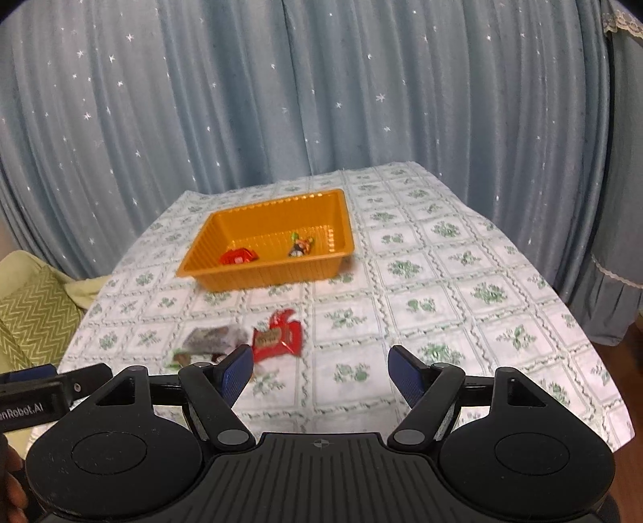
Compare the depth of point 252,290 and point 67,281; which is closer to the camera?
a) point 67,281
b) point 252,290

b

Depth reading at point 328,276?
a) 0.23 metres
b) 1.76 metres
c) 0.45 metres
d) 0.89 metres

c

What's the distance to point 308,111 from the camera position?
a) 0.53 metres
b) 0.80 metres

b

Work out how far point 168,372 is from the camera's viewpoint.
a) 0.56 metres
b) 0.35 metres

b

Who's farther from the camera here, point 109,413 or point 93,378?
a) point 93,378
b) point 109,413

a

